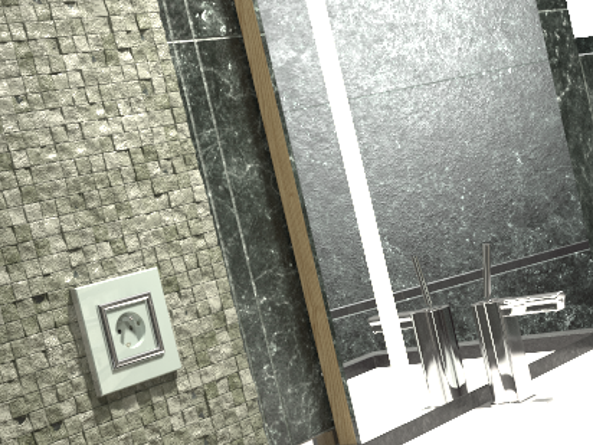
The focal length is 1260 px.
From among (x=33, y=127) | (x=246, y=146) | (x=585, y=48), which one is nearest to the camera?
(x=33, y=127)

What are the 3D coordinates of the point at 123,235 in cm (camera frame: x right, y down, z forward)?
(-21, 2, 155)

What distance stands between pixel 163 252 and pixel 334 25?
44cm

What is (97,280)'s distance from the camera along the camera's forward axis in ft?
4.96

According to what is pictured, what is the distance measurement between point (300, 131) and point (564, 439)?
0.61 meters

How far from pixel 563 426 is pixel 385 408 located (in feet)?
0.95

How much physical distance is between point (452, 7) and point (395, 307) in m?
0.52

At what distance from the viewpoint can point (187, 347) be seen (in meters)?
1.59

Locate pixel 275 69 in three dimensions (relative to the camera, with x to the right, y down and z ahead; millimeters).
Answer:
(-25, -205, 1711)

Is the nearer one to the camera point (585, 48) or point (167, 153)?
point (167, 153)

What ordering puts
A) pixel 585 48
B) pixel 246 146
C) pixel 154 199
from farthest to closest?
1. pixel 585 48
2. pixel 246 146
3. pixel 154 199

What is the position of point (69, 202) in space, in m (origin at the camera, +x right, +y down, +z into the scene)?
(-0.26, -0.02, 1.50)

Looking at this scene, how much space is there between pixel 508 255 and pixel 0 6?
91cm

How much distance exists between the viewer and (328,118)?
1.77m

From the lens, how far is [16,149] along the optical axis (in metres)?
1.46

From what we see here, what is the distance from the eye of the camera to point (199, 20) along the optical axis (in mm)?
1691

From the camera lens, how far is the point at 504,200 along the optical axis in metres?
2.03

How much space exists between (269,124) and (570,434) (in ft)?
2.12

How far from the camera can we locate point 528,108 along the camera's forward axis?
2120 mm

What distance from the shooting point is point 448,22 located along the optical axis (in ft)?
6.55

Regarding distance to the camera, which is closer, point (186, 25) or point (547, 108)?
point (186, 25)

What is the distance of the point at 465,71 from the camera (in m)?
2.01

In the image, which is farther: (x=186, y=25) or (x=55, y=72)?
(x=186, y=25)
